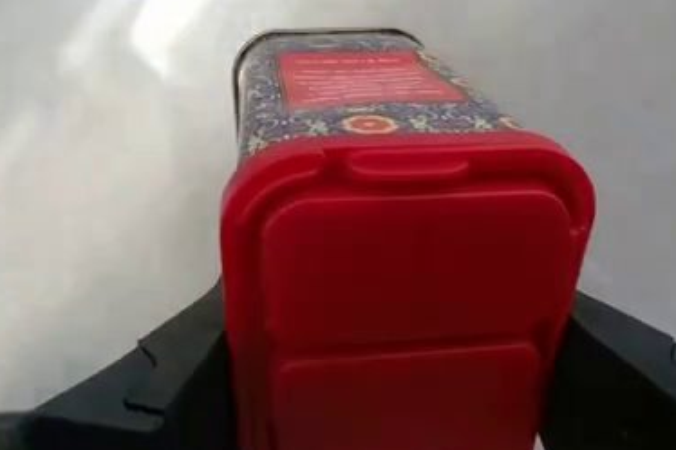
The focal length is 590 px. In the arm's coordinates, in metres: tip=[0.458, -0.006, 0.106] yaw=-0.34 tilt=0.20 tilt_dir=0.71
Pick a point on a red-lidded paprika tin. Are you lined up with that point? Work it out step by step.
Red-lidded paprika tin: pixel (405, 302)
Going straight down, the gripper lands at: (382, 301)
Offset right in the picture ≈ -0.004 m
Offset up in the picture ≈ 0.012 m
Picture right, in the arm's axes = (cos(yaw), sin(yaw)) = (cos(-0.34), sin(-0.34)) = (0.943, -0.333)
Picture up, in the arm's axes = (-sin(yaw), cos(yaw)) = (0.333, 0.943)
Move = offset right × picture right + offset up × picture up = -0.004 × (0.943, -0.333) + 0.012 × (0.333, 0.943) = (0.000, 0.013) m
New position = tip + move = (0.458, -0.006) + (0.000, 0.013) = (0.458, 0.007) m
Length of the move = √(0.000² + 0.013²) = 0.013 m
Lined up (within 0.02 m)? 0.013 < 0.02, so yes
